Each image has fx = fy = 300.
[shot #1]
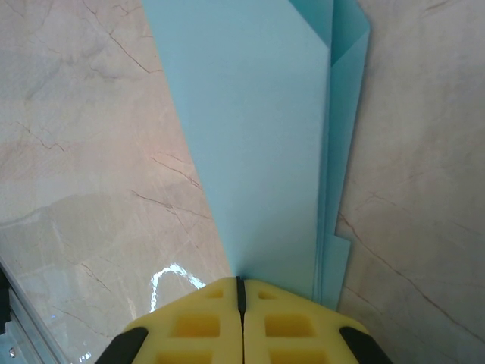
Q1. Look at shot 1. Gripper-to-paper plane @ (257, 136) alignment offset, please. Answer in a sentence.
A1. The offset is 4 mm to the right and 48 mm up.

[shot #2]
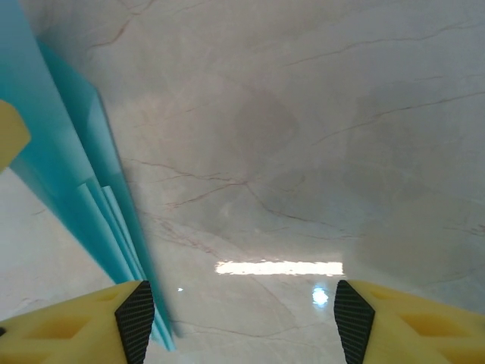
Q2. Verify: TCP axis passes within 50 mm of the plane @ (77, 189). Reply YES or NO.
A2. NO

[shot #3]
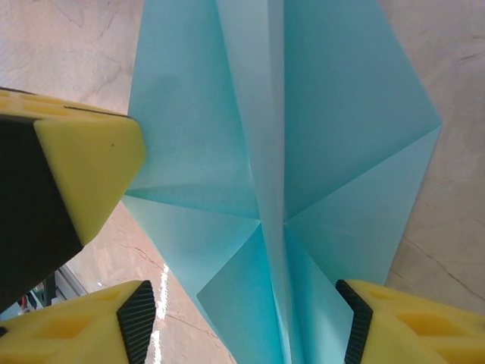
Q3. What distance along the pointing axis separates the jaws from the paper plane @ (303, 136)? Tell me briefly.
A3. About 30 mm, forward only.

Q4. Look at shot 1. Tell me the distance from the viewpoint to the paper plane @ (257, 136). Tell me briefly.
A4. Roughly 79 mm.

